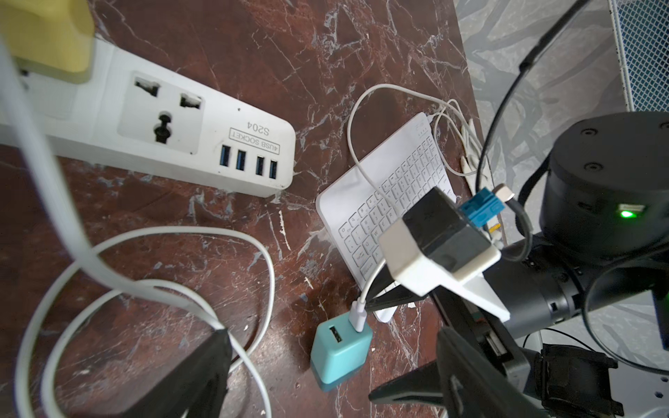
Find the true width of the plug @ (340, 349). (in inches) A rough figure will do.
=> 2
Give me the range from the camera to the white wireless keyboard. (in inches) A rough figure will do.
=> 12
